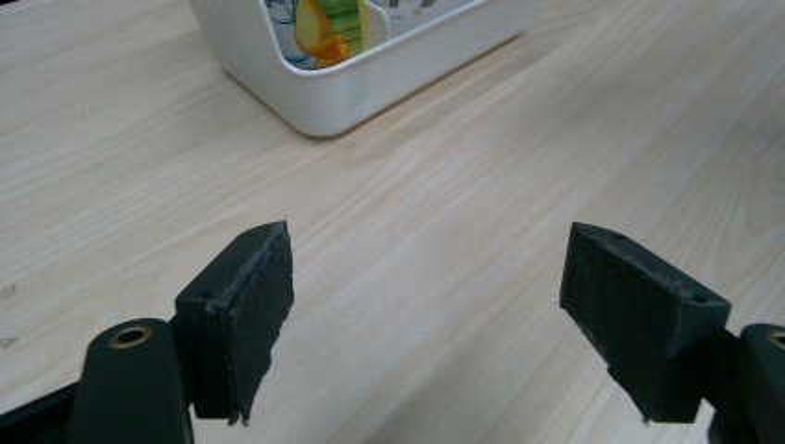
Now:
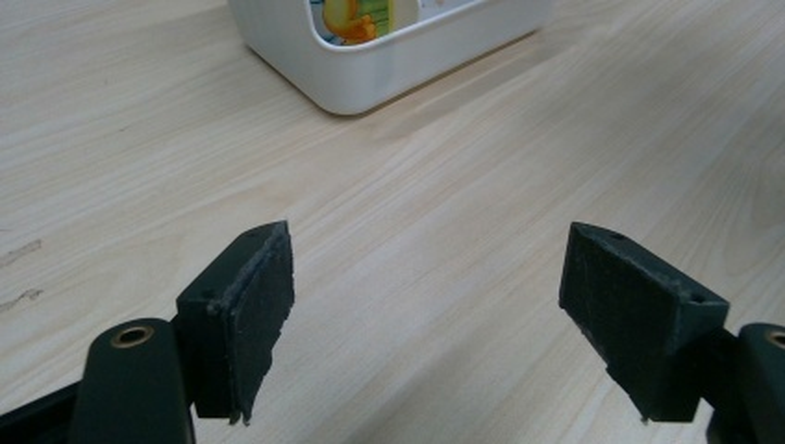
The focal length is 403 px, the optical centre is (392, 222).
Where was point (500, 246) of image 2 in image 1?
[483, 268]
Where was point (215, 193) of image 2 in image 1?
[192, 226]
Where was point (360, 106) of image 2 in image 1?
[337, 127]
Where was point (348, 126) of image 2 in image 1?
[327, 148]
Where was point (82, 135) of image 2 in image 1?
[58, 172]
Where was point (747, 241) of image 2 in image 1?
[740, 248]
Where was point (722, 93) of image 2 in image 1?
[713, 90]
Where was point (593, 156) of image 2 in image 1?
[579, 165]
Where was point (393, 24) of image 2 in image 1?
[367, 43]
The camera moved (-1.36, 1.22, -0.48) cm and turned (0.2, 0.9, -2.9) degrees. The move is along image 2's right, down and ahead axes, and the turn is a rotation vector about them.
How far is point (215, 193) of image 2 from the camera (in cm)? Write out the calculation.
Match in image 1: (192, 226)
Lens distortion: small
With the camera's turn undone = (192, 226) rotated by (-0.2, -0.9, 2.9) degrees = (184, 217)
Shift in x = 184 − 215 = -31 px
Pixels from centre = 184 − 392 = -208 px
Depth = (focal length × move right − pixels from centre × move ahead) ÷ shift = (403 × (-1.36) − (-208) × (-0.48)) ÷ (-31) = (-548.08 − 99.84) ÷ (-31) = -647.92 ÷ (-31) = 20.9 cm
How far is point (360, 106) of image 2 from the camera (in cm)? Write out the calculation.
Match in image 1: (337, 127)
Lens distortion: small
With the camera's turn undone = (337, 127) rotated by (-0.2, -0.9, 2.9) degrees = (335, 125)
Shift in x = 335 − 360 = -25 px
Pixels from centre = 335 − 392 = -57 px
Depth = (focal length × move right − pixels from centre × move ahead) ÷ shift = (403 × (-1.36) − (-57) × (-0.48)) ÷ (-25) = (-548.08 − 27.36) ÷ (-25) = -575.44 ÷ (-25) = 23.0 cm
